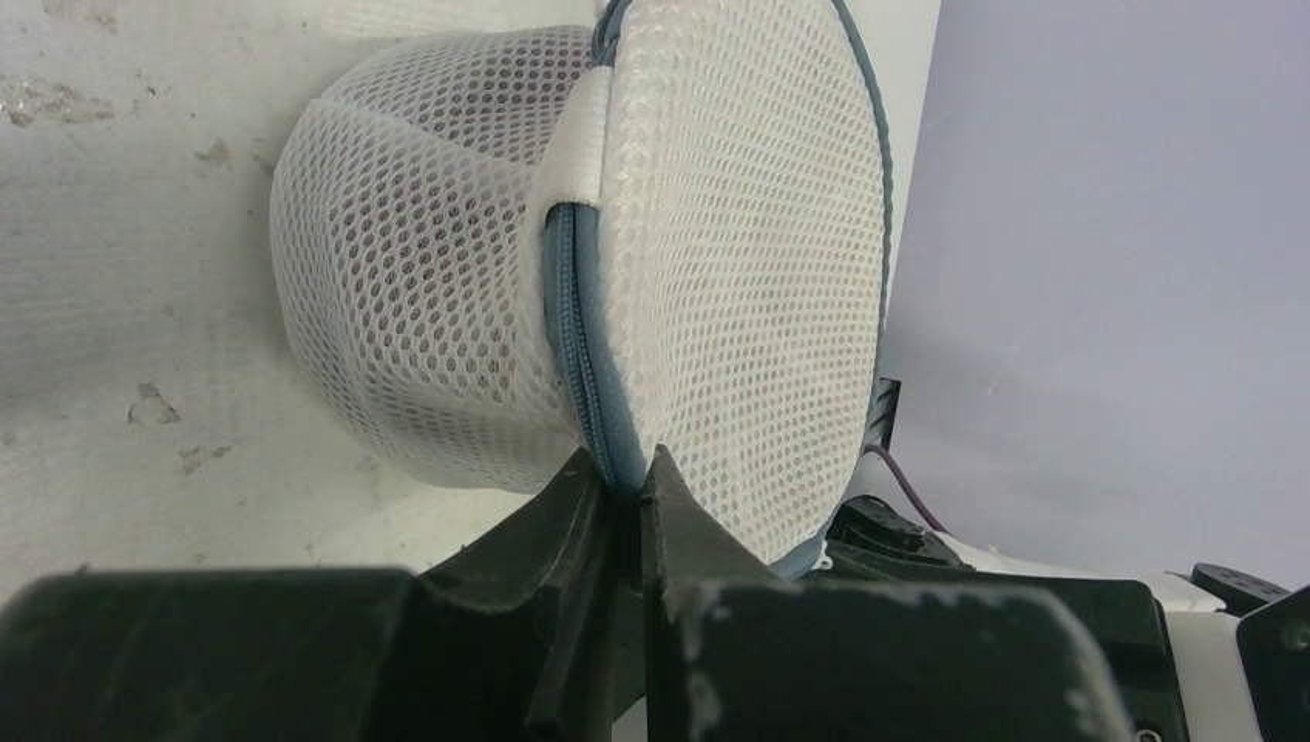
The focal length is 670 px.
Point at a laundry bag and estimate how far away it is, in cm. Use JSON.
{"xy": [584, 207], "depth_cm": 11.2}
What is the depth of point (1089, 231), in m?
0.605
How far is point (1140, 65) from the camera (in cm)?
55.7
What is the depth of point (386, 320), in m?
0.150
